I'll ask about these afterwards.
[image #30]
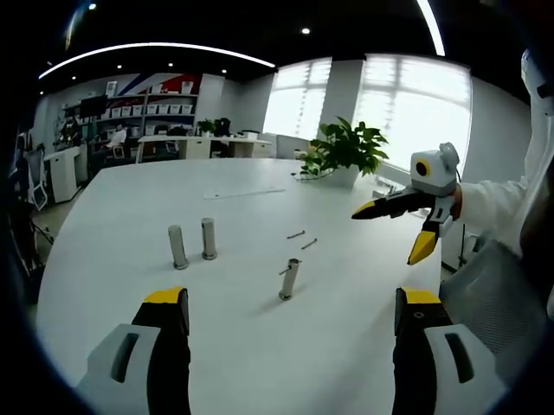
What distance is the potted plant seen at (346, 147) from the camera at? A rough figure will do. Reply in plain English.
Approximately 84 cm.

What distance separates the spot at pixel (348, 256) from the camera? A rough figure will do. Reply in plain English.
35 cm.

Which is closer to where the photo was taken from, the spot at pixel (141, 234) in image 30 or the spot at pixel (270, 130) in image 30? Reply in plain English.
The spot at pixel (141, 234) in image 30.

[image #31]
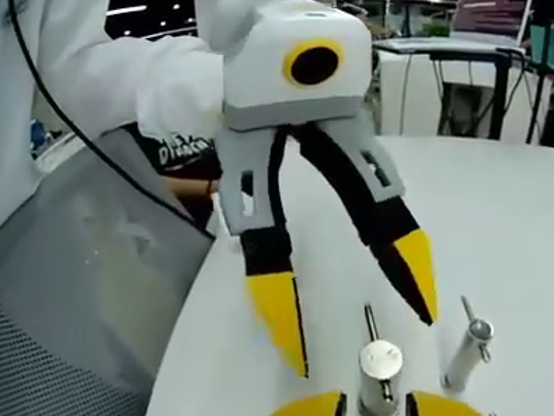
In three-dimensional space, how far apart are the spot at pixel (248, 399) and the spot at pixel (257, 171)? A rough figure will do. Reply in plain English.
It's about 14 cm.

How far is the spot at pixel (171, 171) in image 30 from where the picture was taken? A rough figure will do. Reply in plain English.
It's roughly 66 cm from the lens.

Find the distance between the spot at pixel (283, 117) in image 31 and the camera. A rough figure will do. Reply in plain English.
Around 16 cm.

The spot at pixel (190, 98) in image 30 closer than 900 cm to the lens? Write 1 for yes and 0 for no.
1

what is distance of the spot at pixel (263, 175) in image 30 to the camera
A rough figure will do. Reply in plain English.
Around 81 cm.

